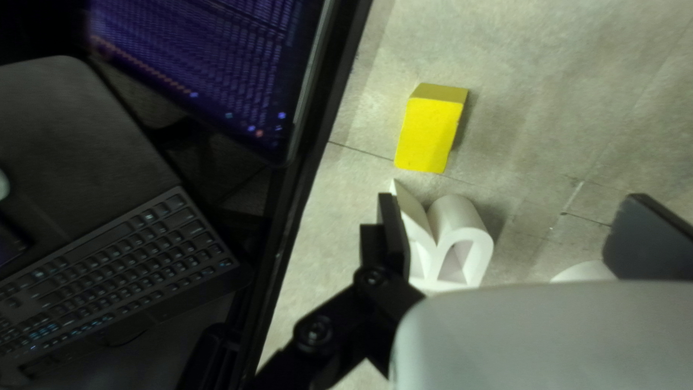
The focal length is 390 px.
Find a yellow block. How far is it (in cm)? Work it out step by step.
Position in the image: (436, 100)
Edge pixels: (403, 121), (455, 133)
Span in pixels = √((455 - 403)² + (133 - 121)²) = 53 px
Actual span ≈ 2.8 cm
Distance from the camera = focal length × actual span / span in pixels = 390 × 2.8 / 53 = 20.6 cm
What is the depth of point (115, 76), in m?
0.42
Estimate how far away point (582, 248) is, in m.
0.28
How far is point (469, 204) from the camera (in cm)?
25.8
